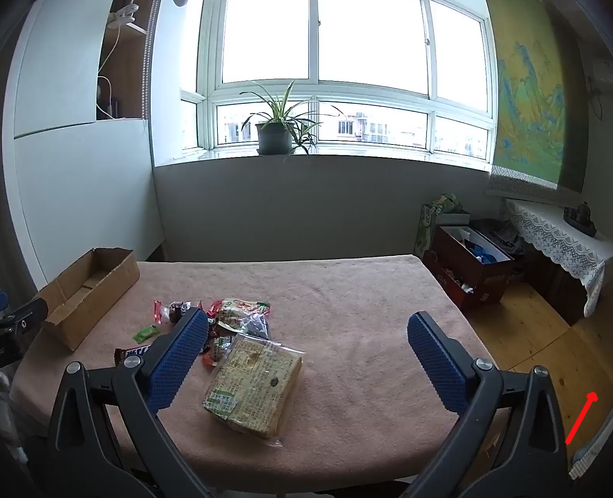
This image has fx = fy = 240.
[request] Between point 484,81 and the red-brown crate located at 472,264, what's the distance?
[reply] The distance is about 189.2 centimeters.
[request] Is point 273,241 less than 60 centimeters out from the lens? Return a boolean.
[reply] False
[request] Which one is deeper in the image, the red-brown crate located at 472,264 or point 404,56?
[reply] The more distant is point 404,56.
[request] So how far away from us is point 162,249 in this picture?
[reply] Roughly 93.1 centimeters from the viewpoint.
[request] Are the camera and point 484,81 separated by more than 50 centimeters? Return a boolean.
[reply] True
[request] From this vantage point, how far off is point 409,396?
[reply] 22.9 centimeters or so.
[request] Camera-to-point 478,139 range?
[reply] Roughly 150.4 centimeters.
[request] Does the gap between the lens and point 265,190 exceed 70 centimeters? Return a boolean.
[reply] True
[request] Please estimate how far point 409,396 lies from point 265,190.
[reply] Straight line: 79.6 centimeters.
